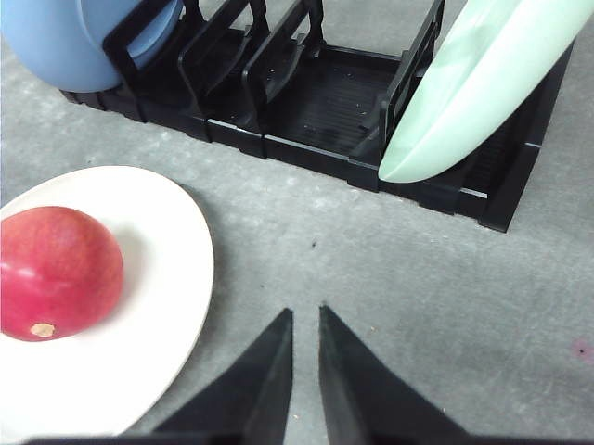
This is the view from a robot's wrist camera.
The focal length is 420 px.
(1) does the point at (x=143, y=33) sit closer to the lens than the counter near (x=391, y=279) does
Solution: no
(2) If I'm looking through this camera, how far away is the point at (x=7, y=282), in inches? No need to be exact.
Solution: The depth is 8 inches.
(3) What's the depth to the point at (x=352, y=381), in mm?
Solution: Its depth is about 83 millimetres.
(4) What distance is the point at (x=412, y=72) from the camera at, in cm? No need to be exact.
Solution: Its depth is about 26 centimetres.
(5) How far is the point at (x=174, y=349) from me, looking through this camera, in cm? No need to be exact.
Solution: Roughly 24 centimetres from the viewpoint.
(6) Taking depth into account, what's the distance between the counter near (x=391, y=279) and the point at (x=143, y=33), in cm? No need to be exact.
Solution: The distance is about 28 centimetres.
